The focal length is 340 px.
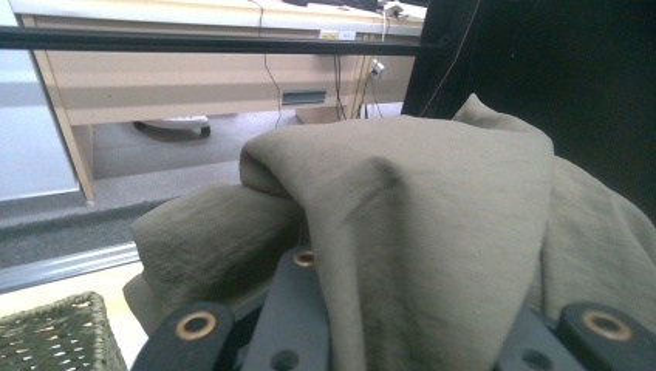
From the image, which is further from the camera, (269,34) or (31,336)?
(269,34)

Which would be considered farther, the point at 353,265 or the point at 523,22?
the point at 523,22

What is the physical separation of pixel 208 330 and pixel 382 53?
48.50 inches

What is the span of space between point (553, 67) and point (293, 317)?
4.602 ft

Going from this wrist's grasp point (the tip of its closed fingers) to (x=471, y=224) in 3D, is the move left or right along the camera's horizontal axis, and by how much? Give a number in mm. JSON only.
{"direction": "right", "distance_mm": 19}

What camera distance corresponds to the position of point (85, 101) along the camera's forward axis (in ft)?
3.658

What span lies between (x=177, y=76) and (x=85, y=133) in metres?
0.531

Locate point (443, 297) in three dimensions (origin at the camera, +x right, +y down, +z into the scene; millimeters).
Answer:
(21, 20, 60)

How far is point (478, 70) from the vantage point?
1.354 m

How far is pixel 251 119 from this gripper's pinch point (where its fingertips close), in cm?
204.4

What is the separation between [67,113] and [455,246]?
1.398m

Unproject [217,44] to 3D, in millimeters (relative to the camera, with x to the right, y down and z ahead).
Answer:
(-303, -387, 911)

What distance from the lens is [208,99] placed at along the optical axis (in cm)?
129.6

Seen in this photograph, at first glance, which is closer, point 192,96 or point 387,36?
point 192,96

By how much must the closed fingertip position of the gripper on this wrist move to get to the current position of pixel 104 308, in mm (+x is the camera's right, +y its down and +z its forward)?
(-169, 80, 123)

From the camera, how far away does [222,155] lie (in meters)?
1.704

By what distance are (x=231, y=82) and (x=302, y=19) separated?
363 millimetres

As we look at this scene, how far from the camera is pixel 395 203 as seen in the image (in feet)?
0.232

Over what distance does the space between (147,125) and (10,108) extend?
802mm

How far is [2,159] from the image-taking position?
107.9 cm

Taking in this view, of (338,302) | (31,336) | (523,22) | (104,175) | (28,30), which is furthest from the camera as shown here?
(104,175)

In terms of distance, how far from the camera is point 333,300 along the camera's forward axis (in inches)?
2.63

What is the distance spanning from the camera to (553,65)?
3.760 feet

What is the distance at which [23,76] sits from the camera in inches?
38.66

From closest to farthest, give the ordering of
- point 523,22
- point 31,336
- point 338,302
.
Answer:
point 338,302 → point 31,336 → point 523,22

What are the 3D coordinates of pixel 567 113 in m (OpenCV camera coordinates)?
(0.800, -0.243, 1.117)

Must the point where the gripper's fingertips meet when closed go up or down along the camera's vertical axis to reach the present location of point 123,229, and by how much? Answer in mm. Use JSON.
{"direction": "down", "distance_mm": 154}
